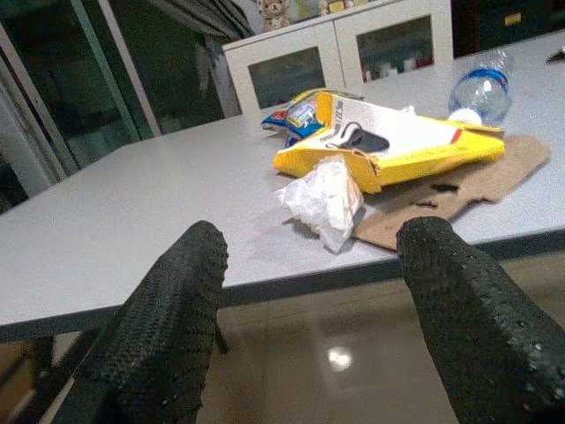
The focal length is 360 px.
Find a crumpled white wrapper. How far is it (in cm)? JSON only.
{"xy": [324, 197], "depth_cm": 25.1}
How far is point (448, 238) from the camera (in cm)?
8.3
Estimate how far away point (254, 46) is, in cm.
114.6
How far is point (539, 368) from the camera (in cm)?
5.3
